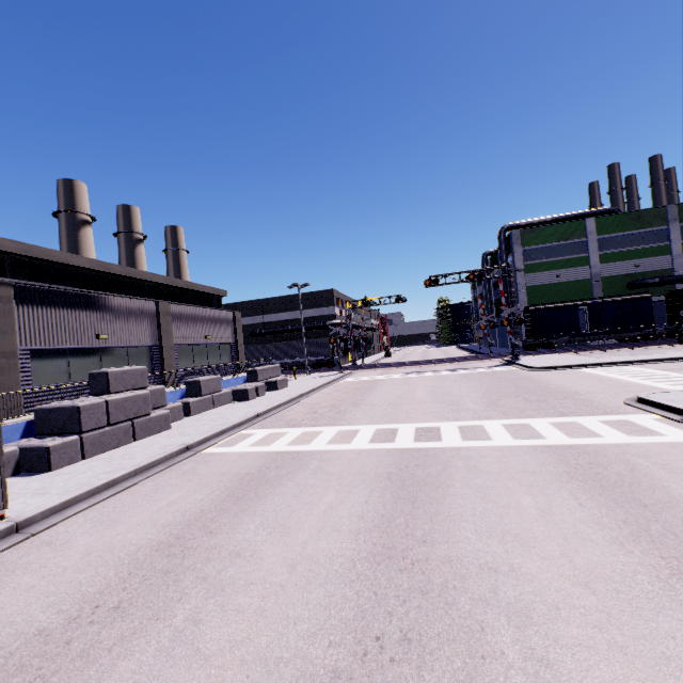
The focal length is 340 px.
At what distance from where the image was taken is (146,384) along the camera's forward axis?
14984 mm

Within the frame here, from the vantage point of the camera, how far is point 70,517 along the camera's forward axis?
7.40m

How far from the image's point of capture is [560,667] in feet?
10.3

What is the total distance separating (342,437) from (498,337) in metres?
51.9

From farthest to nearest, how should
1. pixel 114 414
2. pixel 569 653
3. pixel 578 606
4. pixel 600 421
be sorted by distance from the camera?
pixel 114 414 > pixel 600 421 > pixel 578 606 > pixel 569 653

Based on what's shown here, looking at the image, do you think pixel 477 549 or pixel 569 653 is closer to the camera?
pixel 569 653

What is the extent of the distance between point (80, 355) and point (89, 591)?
43.8ft

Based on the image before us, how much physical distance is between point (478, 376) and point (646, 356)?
11.6 meters

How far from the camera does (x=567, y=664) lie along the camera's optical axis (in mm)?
3150

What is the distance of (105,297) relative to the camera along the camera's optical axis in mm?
16469

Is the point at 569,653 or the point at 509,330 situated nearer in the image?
the point at 569,653

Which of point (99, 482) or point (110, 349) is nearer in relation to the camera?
point (99, 482)

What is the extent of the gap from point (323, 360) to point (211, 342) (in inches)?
805

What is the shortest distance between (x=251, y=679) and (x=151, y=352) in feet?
61.1

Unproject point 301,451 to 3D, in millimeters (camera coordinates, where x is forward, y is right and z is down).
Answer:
(10500, -1230, 3396)

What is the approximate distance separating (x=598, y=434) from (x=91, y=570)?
1175 cm

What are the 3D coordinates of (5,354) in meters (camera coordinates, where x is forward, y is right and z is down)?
(12.19, -11.98, 0.48)

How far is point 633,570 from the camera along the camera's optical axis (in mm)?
4238

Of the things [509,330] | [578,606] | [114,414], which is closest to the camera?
[578,606]

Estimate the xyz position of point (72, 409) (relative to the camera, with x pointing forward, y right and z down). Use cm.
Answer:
(1107, -874, 220)

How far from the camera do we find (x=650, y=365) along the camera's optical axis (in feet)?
70.4

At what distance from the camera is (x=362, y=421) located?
13898mm

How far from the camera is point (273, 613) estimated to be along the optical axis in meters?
4.12
